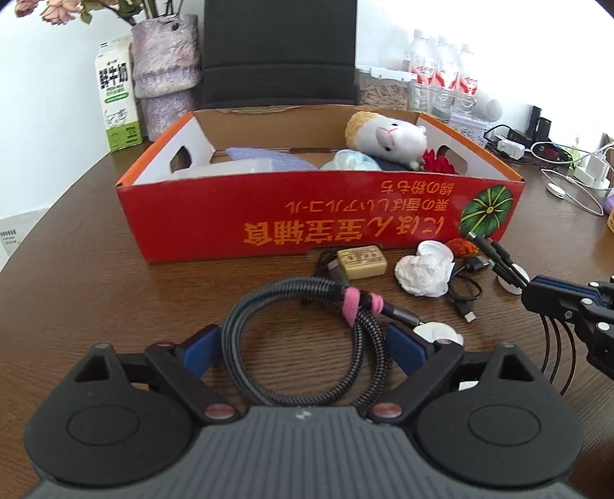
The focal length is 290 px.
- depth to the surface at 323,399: 12.9 cm
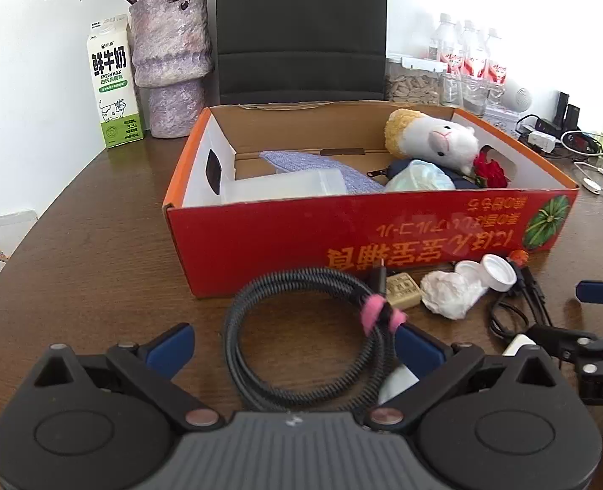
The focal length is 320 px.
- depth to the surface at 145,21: 33.2 cm
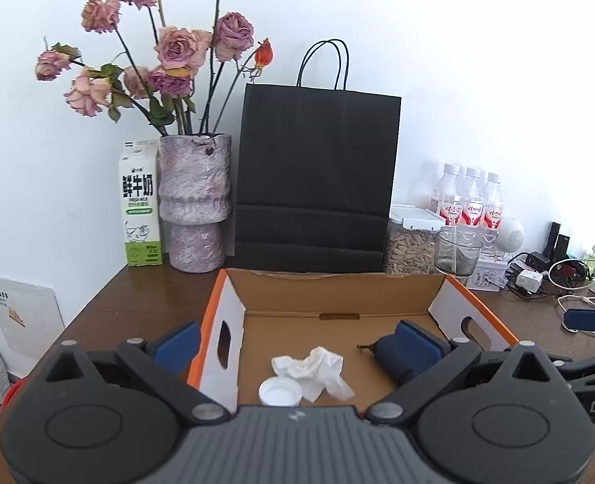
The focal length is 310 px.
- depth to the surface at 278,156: 47.1 cm
